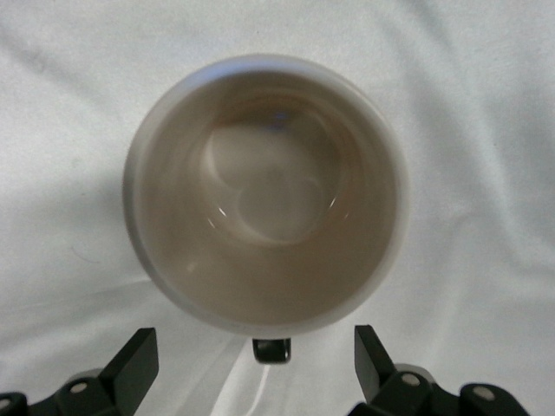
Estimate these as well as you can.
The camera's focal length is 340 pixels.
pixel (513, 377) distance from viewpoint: 22.5 cm
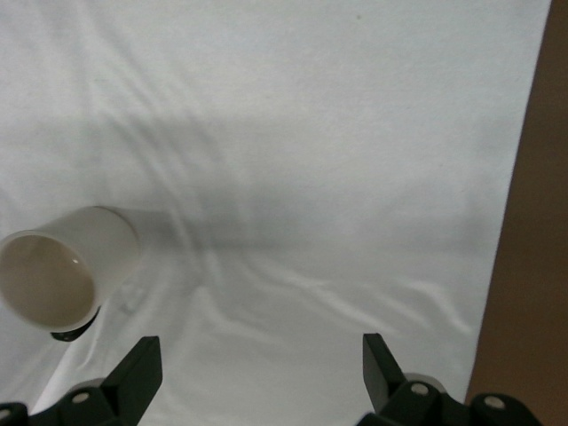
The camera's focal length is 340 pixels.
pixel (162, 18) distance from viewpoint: 30.4 cm
